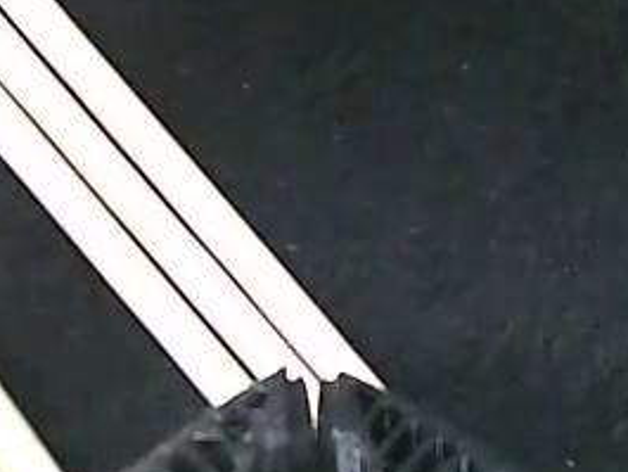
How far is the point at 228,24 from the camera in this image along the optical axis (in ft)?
0.48

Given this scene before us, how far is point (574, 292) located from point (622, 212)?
0.01m

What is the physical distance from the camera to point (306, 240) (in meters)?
0.14

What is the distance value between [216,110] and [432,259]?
0.04 m

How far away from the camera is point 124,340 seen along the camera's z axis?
143mm

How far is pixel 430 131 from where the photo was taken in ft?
0.48

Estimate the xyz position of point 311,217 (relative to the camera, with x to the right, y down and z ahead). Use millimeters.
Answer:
(0, -3, 145)

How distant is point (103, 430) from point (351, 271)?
39 mm

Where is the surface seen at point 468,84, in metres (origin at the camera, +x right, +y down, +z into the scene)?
(0.021, -0.021, 0.146)

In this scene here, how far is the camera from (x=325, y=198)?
0.475 feet

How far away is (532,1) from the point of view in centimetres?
14.7

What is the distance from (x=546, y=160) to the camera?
14.5cm

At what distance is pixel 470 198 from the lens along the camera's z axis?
0.14 m

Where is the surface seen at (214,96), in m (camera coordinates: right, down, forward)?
(-0.013, -0.019, 0.146)

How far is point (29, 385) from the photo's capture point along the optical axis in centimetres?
14.3

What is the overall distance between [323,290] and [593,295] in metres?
0.04

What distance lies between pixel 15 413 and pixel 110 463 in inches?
0.54
